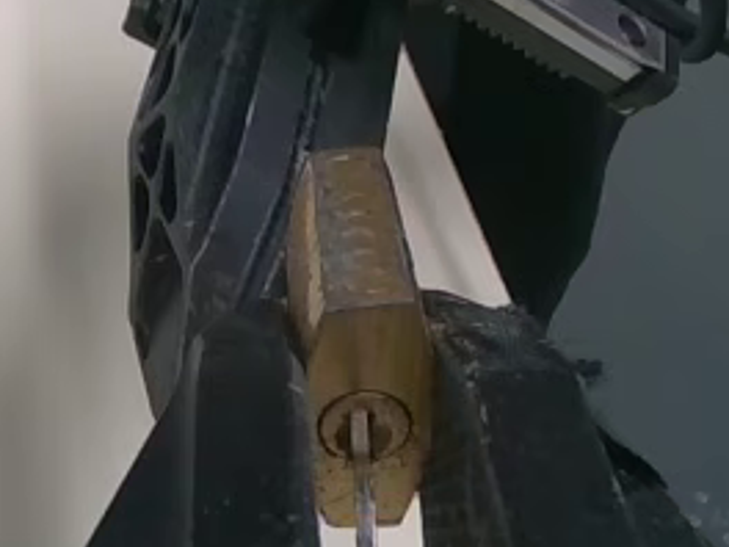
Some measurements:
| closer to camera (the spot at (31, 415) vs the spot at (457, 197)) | The spot at (31, 415) |
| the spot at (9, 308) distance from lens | 0.28 m |
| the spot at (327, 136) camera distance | 0.13 m |
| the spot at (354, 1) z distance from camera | 0.15 m |
